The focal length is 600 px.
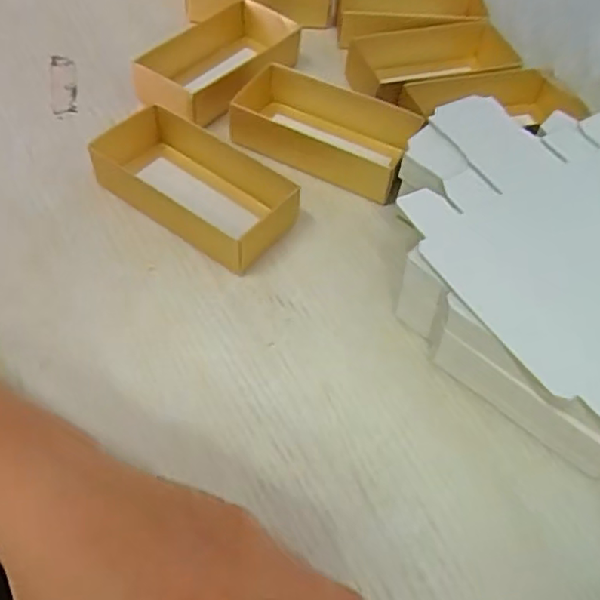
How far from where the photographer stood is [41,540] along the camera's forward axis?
7.57 inches

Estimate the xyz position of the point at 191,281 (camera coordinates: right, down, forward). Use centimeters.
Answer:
(-6.0, -1.0, 33.5)

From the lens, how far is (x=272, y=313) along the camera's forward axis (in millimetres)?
326

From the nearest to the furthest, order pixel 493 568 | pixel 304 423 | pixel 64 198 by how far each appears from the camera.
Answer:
pixel 493 568, pixel 304 423, pixel 64 198

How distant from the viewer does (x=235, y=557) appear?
0.634 feet

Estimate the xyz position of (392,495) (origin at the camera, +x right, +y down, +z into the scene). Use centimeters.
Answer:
(4.2, 8.9, 27.4)

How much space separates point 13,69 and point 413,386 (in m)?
0.368

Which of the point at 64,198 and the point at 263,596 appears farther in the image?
the point at 64,198

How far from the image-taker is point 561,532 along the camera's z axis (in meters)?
0.269

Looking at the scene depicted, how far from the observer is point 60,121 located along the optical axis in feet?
1.333

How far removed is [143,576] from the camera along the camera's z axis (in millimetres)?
184

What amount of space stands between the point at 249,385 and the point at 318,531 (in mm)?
77

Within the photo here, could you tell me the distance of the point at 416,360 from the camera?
0.313m

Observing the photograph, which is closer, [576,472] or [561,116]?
[576,472]

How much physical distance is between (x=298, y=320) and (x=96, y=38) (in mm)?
305

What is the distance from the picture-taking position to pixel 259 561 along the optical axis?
0.195 m

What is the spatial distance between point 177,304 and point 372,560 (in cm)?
16.0

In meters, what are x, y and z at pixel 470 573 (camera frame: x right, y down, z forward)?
(0.072, 0.116, 0.257)

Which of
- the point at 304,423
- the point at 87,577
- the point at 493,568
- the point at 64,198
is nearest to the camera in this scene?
the point at 87,577

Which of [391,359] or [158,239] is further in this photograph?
[158,239]

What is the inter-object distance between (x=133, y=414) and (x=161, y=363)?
0.030 metres

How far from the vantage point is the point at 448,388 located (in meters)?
0.305

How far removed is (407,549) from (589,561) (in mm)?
80
